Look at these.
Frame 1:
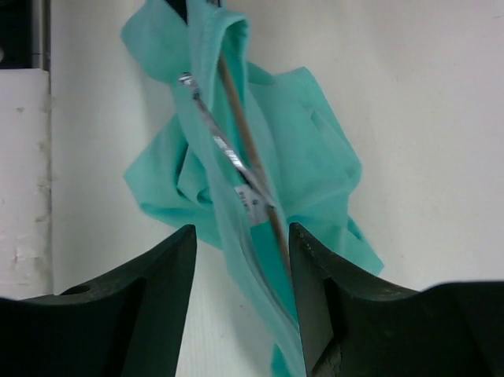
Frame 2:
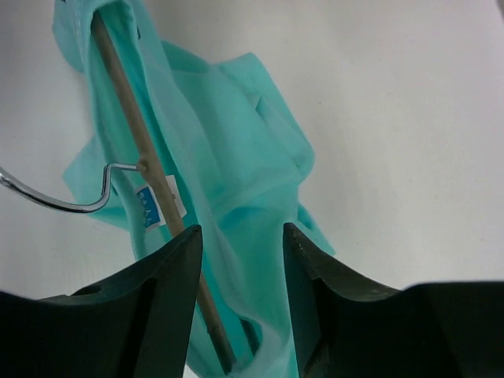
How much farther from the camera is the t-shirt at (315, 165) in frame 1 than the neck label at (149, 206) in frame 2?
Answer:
15.7 cm.
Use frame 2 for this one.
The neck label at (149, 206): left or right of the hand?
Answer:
Left.
